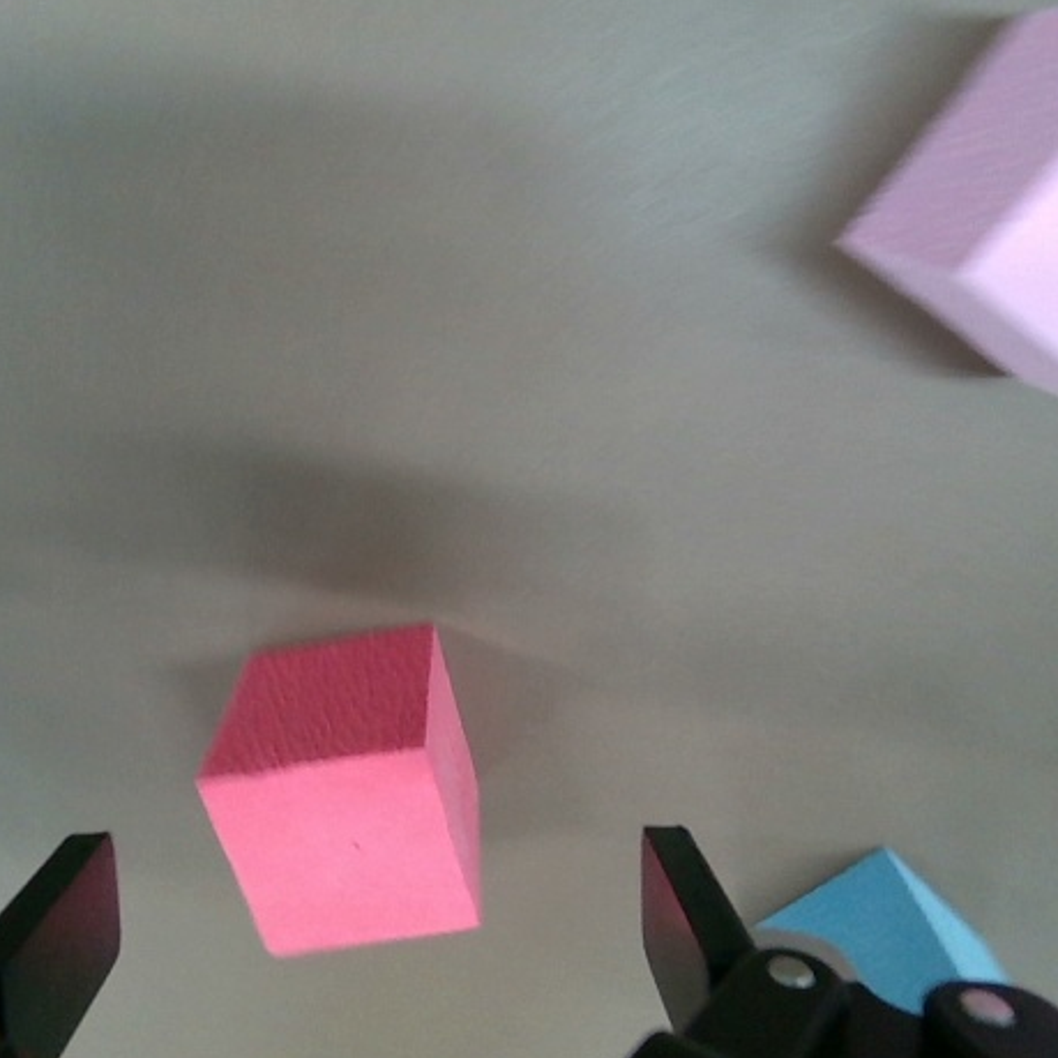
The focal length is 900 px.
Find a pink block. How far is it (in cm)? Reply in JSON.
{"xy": [337, 791], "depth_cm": 22.4}
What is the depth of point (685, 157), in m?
0.217
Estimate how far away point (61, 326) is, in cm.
23.8
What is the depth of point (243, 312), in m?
0.235
